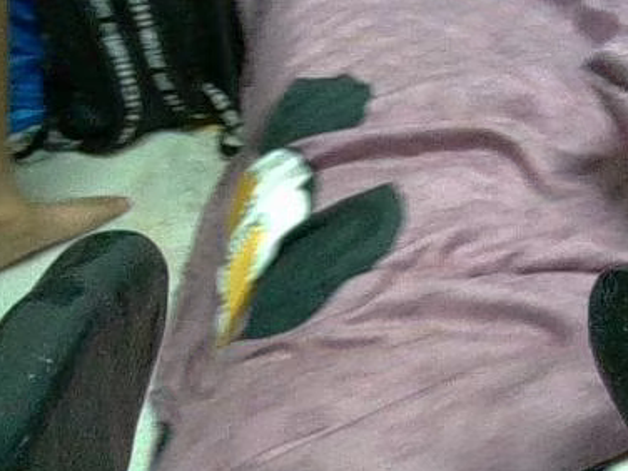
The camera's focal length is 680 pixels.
Prompt: Tell me the distance from the camera to the blanket near (471, 256).
A) 18.8cm B) 29.6cm C) 11.9cm
Response: B

Prompt: Between pixel (468, 379) and pixel (460, 119), what's closest to the camera?
A) pixel (460, 119) B) pixel (468, 379)
Response: B

Prompt: Compute the depth of pixel (197, 308) in camera coordinates.
A) 57.6cm B) 87.6cm
Response: B

Prompt: Nearer to camera: pixel (248, 177), or pixel (433, 348)?
A) pixel (248, 177) B) pixel (433, 348)
Response: B

